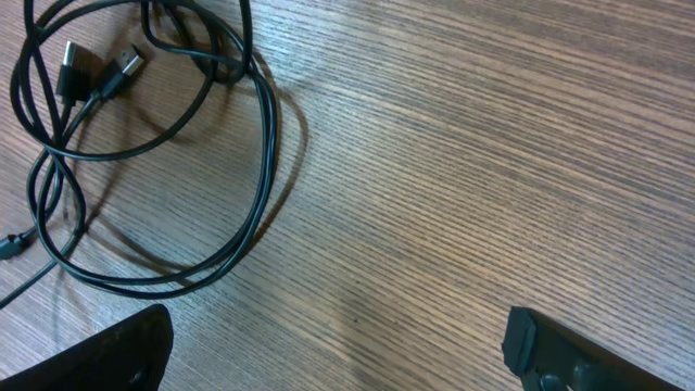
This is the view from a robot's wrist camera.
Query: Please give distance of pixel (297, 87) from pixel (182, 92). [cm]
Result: Roughly 6.2 centimetres in a straight line.
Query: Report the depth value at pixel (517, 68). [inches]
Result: The depth is 5.3 inches.
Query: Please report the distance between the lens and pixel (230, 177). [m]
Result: Its depth is about 0.169 metres.
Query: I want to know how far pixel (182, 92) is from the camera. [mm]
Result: Estimated at 177 millimetres.
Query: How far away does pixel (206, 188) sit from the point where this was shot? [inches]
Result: Somewhere near 6.8 inches.
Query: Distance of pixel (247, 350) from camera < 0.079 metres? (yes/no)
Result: no
